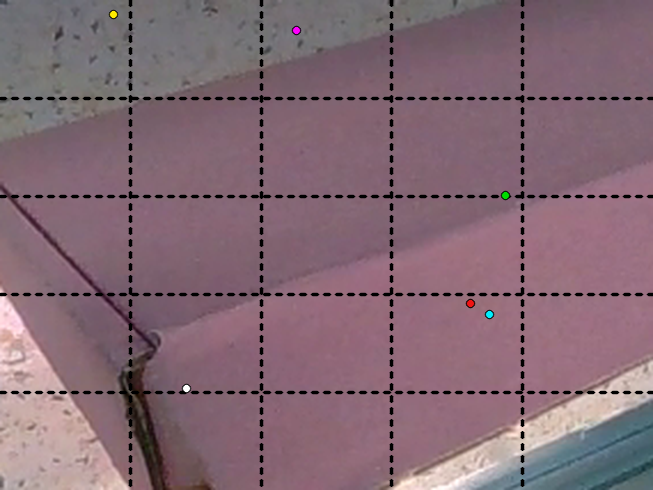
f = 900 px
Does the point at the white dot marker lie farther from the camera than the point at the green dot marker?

No

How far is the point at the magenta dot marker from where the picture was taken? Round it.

0.24 m or so.

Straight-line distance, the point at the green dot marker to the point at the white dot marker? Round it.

It comes to 0.05 m.

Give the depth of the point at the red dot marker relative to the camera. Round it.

Depth: 0.11 m.

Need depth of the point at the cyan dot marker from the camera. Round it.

About 0.11 m from the camera.

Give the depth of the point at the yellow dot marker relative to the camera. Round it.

0.21 m.

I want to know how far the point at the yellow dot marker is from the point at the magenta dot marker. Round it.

It comes to 0.05 m.

